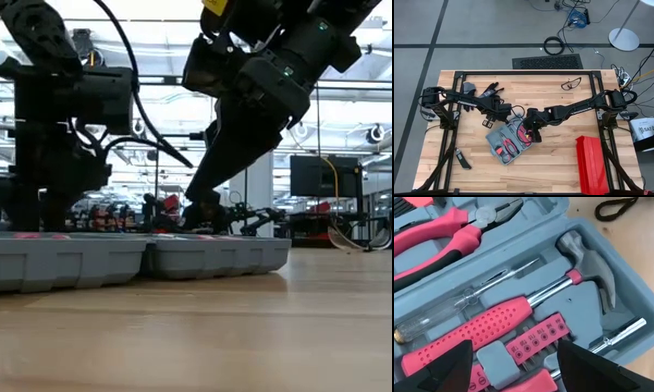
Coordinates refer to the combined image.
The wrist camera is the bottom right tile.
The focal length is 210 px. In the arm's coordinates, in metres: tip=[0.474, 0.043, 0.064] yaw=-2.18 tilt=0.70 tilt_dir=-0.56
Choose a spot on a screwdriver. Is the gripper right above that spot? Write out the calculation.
Screwdriver: pixel (466, 298)
Where the gripper would land: (512, 357)
Gap right in the image ≈ -0.036 m
Gap up in the image ≈ 0.047 m
Image right, in the arm's axes = (cos(yaw), sin(yaw)) = (cos(-2.18), sin(-2.18)) = (-0.572, -0.820)
Image up, in the arm's axes = (-sin(yaw), cos(yaw)) = (0.820, -0.572)
Move = gap right * image right + gap up * image up = -0.036 * (-0.572, -0.820) + 0.047 * (0.820, -0.572) = (0.059, 0.003) m
New position = tip + move = (0.474, 0.043) + (0.059, 0.003) = (0.533, 0.046) m
Distance to move = sqrt(0.059^2 + 0.003^2) = 0.059 m
Lined up (within 0.02 m)? 0.059 >= 0.02, so no
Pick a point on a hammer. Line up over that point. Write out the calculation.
Hammer: pixel (589, 264)
Where the gripper would land: (512, 357)
Gap right in the image ≈ 0.064 m
Gap up in the image ≈ 0.073 m
Image right, in the arm's axes = (cos(yaw), sin(yaw)) = (cos(-2.18), sin(-2.18)) = (-0.572, -0.820)
Image up, in the arm's axes = (-sin(yaw), cos(yaw)) = (0.820, -0.572)
Move = gap right * image right + gap up * image up = 0.064 * (-0.572, -0.820) + 0.073 * (0.820, -0.572) = (0.023, -0.094) m
New position = tip + move = (0.474, 0.043) + (0.023, -0.094) = (0.497, -0.051) m
Distance to move = sqrt(0.023^2 + (-0.094)^2) = 0.097 m
Lined up already (within 0.02 m)? 0.097 >= 0.02, so no
